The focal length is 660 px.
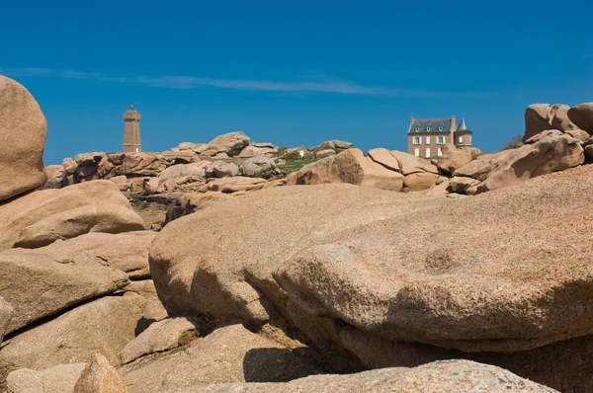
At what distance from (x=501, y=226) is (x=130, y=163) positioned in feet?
158

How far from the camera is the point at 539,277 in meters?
4.10

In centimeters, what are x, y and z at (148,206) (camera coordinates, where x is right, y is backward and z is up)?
(-772, -3434, -54)

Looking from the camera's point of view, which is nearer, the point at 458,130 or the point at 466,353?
the point at 466,353

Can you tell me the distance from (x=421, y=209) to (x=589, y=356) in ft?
10.0

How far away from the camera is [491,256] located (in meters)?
4.79

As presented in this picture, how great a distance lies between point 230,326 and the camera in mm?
7055

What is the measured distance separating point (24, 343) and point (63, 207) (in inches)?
267

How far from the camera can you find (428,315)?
4516mm

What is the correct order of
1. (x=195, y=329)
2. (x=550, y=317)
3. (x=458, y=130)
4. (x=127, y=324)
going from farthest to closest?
(x=458, y=130) → (x=127, y=324) → (x=195, y=329) → (x=550, y=317)

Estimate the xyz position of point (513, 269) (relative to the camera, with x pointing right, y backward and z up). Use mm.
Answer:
(1441, -4363, -482)

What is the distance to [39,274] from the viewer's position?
9.00 metres

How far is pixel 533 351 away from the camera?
4.59 meters

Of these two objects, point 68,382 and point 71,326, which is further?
point 71,326

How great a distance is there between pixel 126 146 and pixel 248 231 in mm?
68519

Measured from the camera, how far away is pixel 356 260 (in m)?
5.48

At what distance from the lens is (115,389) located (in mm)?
4777

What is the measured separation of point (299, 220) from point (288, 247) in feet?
2.50

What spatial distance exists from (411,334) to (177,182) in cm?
3834

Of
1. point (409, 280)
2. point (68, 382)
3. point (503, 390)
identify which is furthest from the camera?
point (68, 382)

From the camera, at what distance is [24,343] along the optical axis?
8.70 m

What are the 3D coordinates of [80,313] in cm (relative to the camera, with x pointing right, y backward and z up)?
(-303, -922, -164)

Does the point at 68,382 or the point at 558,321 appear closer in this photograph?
the point at 558,321
